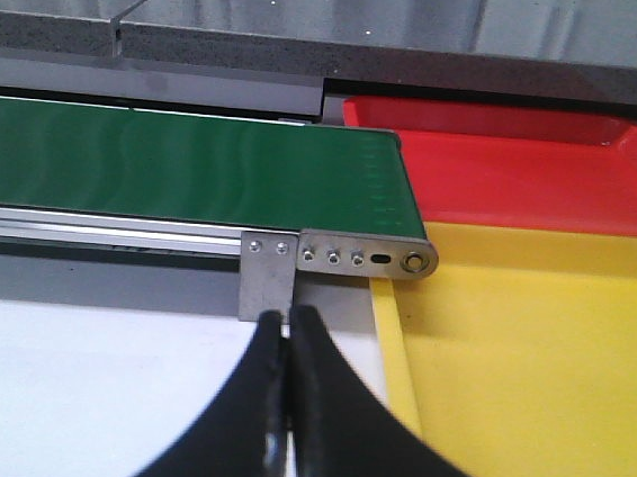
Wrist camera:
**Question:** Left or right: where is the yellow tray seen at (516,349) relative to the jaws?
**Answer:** That's right.

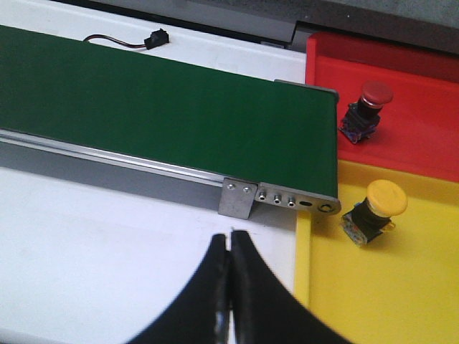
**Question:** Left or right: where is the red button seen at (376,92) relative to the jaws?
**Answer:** That's right.

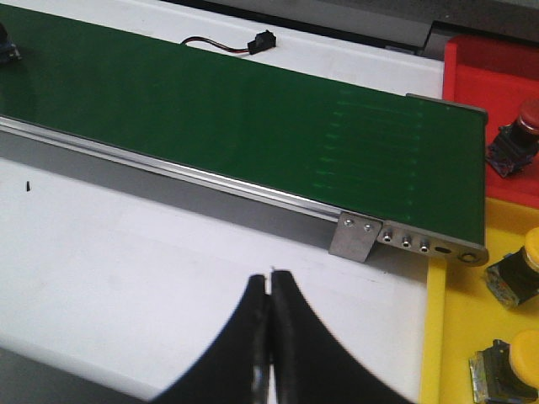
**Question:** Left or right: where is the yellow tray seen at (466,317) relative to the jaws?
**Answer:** That's right.

